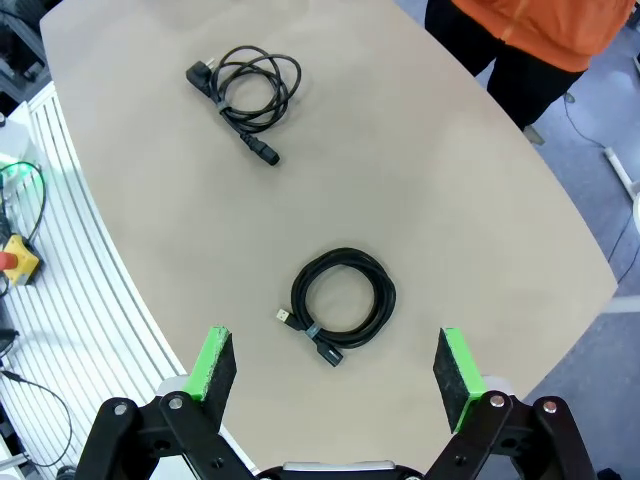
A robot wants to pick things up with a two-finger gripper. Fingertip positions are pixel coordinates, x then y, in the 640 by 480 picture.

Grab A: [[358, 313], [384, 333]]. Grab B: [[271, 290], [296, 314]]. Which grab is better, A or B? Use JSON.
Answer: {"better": "A", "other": "finger_hits_object"}

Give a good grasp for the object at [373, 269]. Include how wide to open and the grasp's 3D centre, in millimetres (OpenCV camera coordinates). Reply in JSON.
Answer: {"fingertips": [[296, 263], [321, 285]], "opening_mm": 42, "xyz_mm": [-16, 32, 450]}

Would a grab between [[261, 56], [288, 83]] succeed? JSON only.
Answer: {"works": false, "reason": "too_narrow"}

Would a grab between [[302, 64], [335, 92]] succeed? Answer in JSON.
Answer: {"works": false, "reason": "slips"}

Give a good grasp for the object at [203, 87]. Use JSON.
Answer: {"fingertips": [[220, 137], [252, 102]]}

